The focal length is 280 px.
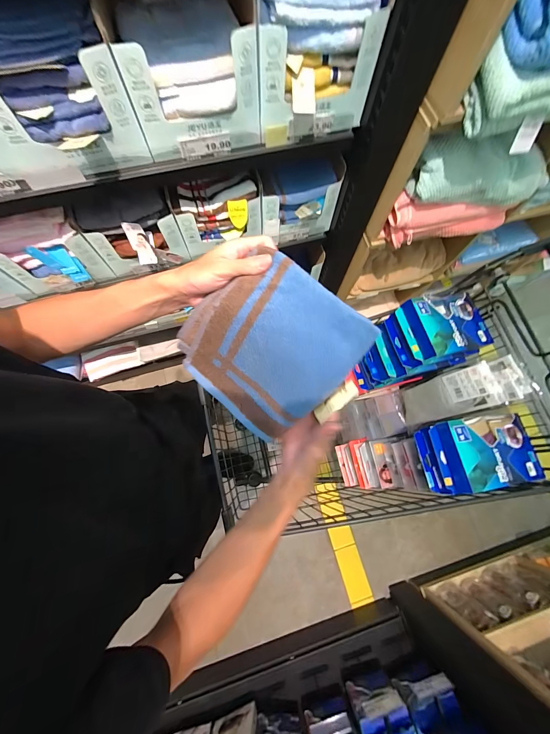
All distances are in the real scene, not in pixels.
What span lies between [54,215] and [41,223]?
0.117 feet

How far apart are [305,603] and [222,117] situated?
1.531 metres

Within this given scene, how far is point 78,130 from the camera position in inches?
17.18

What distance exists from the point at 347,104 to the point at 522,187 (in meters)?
0.499

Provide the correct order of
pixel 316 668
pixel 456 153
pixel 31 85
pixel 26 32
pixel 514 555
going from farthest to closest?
pixel 514 555, pixel 316 668, pixel 456 153, pixel 31 85, pixel 26 32

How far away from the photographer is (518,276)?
1.408 meters

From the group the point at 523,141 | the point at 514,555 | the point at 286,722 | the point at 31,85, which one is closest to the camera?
the point at 31,85

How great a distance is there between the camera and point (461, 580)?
1.087 meters

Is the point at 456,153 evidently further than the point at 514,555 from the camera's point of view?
No

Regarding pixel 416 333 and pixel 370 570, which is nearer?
pixel 416 333

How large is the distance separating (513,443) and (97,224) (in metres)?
0.989

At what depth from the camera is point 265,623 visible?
1.114 meters

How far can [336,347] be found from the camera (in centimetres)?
29.3

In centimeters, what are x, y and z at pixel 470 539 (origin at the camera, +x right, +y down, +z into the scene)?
(91.6, 80.9, 132.0)

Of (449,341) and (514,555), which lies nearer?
(449,341)

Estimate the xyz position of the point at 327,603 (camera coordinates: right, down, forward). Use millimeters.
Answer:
(207, 937, 1114)

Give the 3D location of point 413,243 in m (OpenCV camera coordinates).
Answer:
(0.530, -0.471, 1.071)

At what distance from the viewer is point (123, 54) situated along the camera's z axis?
378 mm

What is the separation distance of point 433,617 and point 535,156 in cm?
140.6

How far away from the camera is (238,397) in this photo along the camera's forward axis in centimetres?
34.9

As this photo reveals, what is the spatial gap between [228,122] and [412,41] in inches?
12.83

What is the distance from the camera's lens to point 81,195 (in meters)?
0.530

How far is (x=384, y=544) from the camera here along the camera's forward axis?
1.380 meters
